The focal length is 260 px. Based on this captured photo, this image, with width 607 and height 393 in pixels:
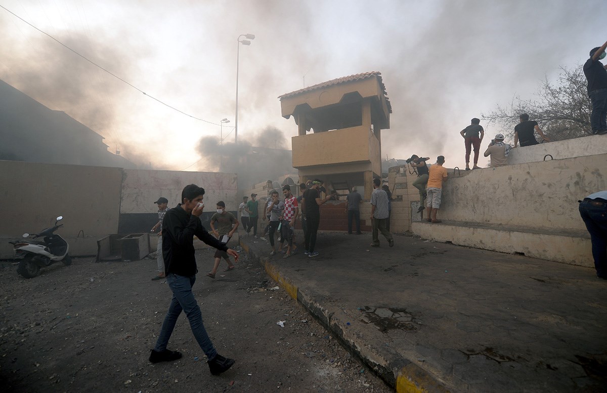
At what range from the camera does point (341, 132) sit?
1135 cm

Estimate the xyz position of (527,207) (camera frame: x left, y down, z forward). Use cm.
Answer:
(-463, 23, 528)

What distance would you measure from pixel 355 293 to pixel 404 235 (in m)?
6.06

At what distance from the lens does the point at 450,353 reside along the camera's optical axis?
189 centimetres

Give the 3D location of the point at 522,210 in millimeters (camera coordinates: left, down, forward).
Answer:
(-4596, 303, 5375)

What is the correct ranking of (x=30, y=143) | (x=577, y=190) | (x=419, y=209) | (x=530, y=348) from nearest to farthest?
(x=530, y=348) → (x=577, y=190) → (x=419, y=209) → (x=30, y=143)

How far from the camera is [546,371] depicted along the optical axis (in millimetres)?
1640

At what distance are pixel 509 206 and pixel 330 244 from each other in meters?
4.35

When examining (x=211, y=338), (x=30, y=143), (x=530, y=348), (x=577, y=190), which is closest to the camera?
(x=530, y=348)

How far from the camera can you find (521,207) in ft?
17.7

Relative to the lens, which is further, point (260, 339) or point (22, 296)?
point (22, 296)

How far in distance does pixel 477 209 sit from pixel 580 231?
78.3 inches

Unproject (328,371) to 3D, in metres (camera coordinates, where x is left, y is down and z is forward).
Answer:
(-0.21, 1.49, 2.18)

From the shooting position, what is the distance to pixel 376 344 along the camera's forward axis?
2111 mm

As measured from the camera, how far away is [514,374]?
1639 mm

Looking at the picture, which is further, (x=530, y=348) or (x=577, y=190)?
(x=577, y=190)

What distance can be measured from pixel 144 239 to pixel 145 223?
483 centimetres

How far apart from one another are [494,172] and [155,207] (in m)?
13.6

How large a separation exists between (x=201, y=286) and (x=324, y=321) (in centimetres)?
298

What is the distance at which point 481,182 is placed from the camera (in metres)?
6.27

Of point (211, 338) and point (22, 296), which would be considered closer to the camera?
point (211, 338)

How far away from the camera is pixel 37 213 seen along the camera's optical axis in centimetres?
998

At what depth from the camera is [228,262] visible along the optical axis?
6.02 meters
